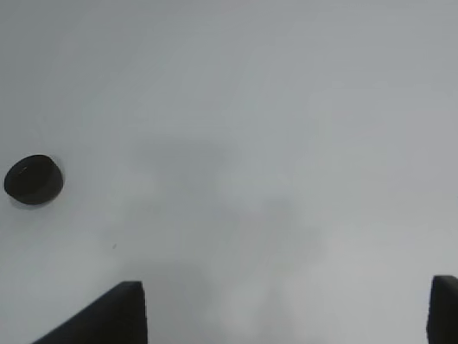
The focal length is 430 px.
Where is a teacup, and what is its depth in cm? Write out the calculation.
Location: (33, 178)
Opposite edges: (16, 163), (52, 199)
Span in the image = √((52 - 16)² + (199 - 163)²) = 51 px
Actual span ≈ 4.6 cm
Depth = focal length · actual span / span in the image = 430 · 4.6 / 51 = 38.8 cm
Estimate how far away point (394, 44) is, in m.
0.48
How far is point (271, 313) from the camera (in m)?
0.34
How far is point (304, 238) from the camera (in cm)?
36.9
